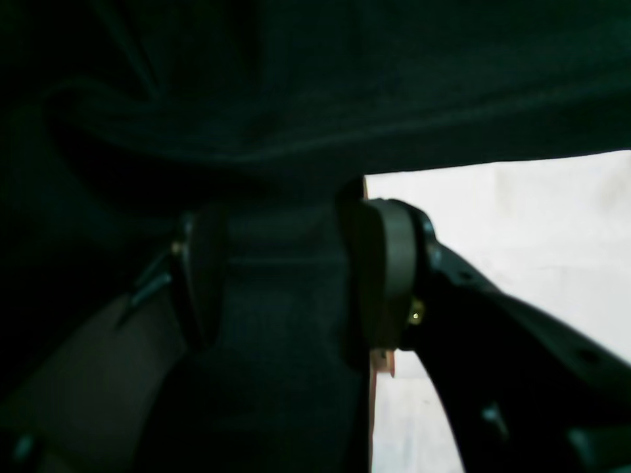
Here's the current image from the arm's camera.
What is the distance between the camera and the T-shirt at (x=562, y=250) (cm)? Its depth is about 20.5 centimetres.
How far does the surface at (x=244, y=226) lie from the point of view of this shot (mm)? Approximately 239 millimetres.
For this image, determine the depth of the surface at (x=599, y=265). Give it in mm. It's 201 millimetres away.
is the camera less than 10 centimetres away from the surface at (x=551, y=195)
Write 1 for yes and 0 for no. 0
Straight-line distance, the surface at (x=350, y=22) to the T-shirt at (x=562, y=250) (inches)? I'd say 7.7 inches.
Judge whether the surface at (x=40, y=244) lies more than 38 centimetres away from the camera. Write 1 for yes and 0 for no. 0
